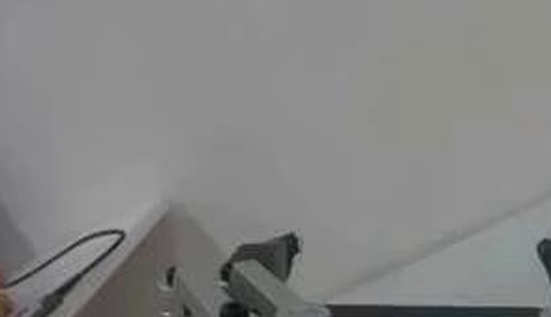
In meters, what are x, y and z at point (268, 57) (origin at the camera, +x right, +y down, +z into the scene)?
(-0.006, -0.113, 0.696)

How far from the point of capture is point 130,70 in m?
0.738

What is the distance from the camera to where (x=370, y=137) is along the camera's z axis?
0.700 m

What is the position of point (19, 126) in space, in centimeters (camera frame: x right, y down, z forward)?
(-29.5, -4.1, 79.4)

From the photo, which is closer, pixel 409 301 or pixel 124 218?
pixel 409 301

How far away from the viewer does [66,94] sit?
30.19 inches

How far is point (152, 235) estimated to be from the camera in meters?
0.800

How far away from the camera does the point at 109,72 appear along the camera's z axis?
0.745 m

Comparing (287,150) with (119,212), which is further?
(119,212)

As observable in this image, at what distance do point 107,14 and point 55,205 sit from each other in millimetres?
249

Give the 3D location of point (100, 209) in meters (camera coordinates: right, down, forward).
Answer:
(-0.206, 0.058, 0.807)

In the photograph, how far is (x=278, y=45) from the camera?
690mm

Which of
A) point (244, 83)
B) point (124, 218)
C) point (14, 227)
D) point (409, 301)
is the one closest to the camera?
point (409, 301)

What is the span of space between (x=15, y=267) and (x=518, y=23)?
68.2 centimetres

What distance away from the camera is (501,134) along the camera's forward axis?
66.6cm

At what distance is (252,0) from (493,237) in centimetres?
37.5

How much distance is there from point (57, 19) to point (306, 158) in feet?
1.050

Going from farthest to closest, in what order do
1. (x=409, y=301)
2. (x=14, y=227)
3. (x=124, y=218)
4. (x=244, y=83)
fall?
(x=14, y=227), (x=124, y=218), (x=244, y=83), (x=409, y=301)

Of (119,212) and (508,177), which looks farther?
(119,212)

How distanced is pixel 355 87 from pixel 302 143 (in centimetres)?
9.1

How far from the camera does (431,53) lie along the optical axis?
655 millimetres

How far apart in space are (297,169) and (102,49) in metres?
0.259

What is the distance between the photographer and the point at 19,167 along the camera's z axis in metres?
0.814
